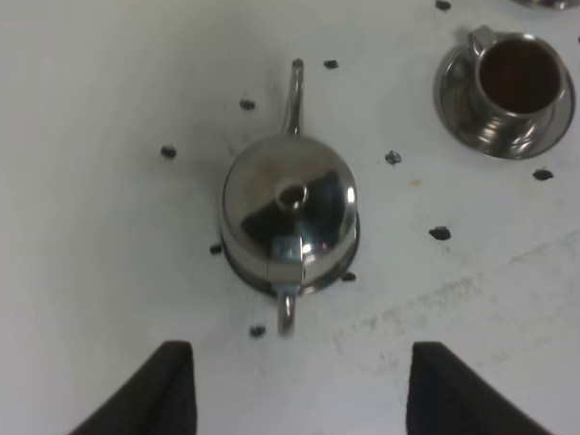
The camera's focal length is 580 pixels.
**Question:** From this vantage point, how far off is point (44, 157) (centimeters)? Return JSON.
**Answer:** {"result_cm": 41.1}

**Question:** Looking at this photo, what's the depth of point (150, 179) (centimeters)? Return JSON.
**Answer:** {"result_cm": 40.6}

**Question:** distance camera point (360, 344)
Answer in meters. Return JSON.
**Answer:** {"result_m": 0.382}

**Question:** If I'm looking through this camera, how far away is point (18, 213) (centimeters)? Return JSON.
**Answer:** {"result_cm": 40.3}

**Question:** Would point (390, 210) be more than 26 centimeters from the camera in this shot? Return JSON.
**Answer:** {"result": true}

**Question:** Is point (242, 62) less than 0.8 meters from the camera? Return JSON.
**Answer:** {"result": true}

